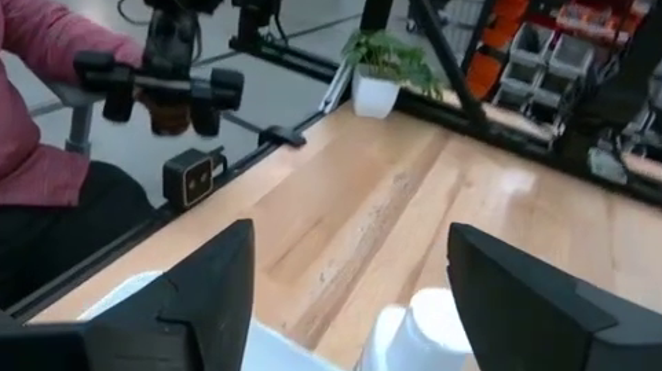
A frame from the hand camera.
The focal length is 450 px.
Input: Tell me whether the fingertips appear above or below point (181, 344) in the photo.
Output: above
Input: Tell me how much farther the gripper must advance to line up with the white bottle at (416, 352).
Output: 0.026 m
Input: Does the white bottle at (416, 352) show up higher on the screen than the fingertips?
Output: no
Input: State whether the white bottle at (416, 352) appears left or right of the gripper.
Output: right
